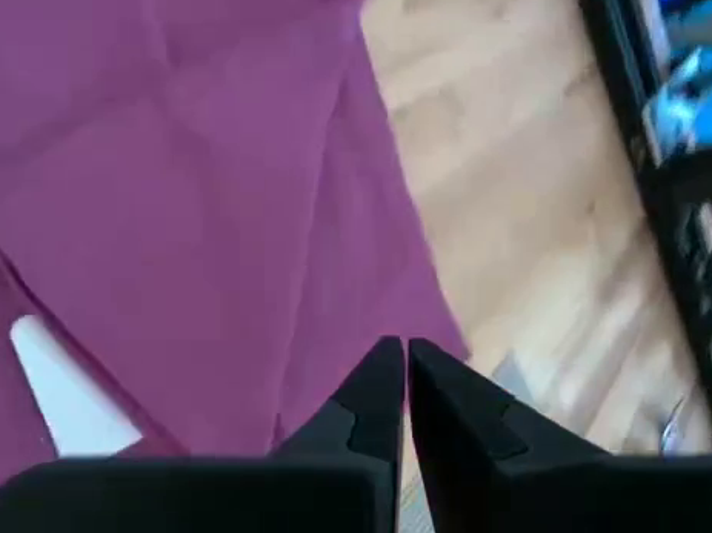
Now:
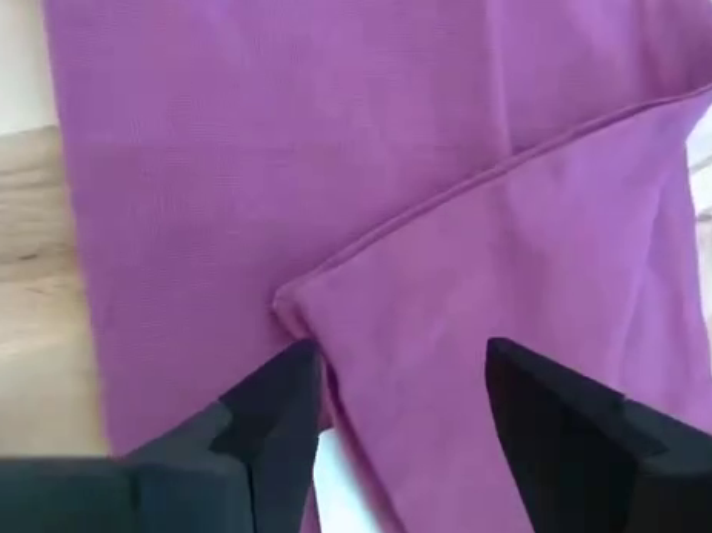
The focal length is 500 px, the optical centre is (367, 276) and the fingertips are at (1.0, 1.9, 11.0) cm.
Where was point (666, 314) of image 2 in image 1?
[373, 191]
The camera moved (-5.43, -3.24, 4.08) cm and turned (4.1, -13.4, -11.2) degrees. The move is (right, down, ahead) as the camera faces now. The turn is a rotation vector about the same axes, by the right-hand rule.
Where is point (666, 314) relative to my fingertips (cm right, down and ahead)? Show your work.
Match in image 1: (373, 191)
Lens distortion: small
With the camera's turn undone = (373, 191) rotated by (-4.1, 13.4, 11.2) degrees = (505, 240)
Parallax in x = 505 − 666 = -161 px
Pixels from centre = 505 − 367 = 138 px
Depth = (focal length × move right − pixels from centre × move ahead) / parallax = (500 × (-5.43) − 138 × 4.08) / (-161) = (-2715 − 563.04) / (-161) = -3278.04 / (-161) = 20.4 cm
Right of the camera ≈ 12.4 cm
Down from the camera ≈ 1.5 cm
Offset = (right, down, depth) − fingertips = (12.4, 1.5, 20.4) − (1.0, 1.9, 11.0) = (11.4, -0.4, 9.4) cm
Would the fingertips close on that exact spot? no
